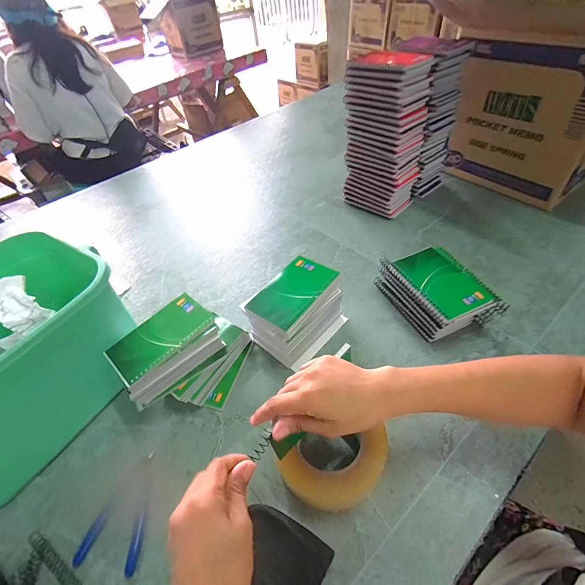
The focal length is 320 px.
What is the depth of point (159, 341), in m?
0.43
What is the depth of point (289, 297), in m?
0.46
